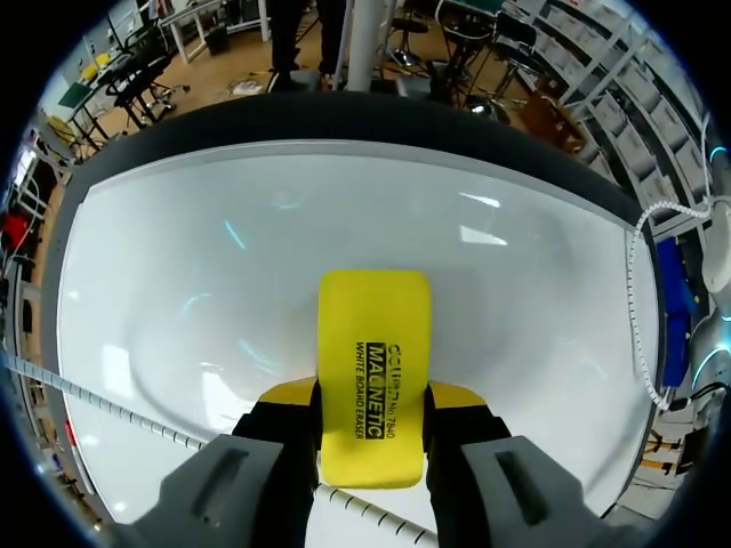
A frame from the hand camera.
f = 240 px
How far away from the viewer does the white board @ <207, 228> sit? A rough figure will do. Reply in plain English. The z-distance from the camera to the white board @ <207, 228> is 13cm.
How far away from the viewer does the eraser @ <376, 331> sit? A rough figure will do. Reply in plain English. The z-distance from the camera to the eraser @ <376, 331> is 9cm.
How far away from the viewer does the spot at pixel <487, 313> sit? A rough figure will do. Reply in plain English. The z-distance from the camera to the spot at pixel <487, 313> is 14cm.
How far away from the viewer does the spot at pixel <274, 192> sit? A rough figure will do. Reply in plain English. The z-distance from the camera to the spot at pixel <274, 192> is 14cm.
How far away from the viewer does the spot at pixel <351, 204> sit? A rough figure will do. Reply in plain English. The z-distance from the camera to the spot at pixel <351, 204> is 14cm.
How far away from the viewer does the spot at pixel <318, 225> sit? A rough figure will do. Reply in plain English. The z-distance from the camera to the spot at pixel <318, 225> is 14cm.
What is the depth value of the spot at pixel <262, 193>? A rough figure will do. Reply in plain English. Relative to the camera, the spot at pixel <262, 193> sits at a depth of 14cm.
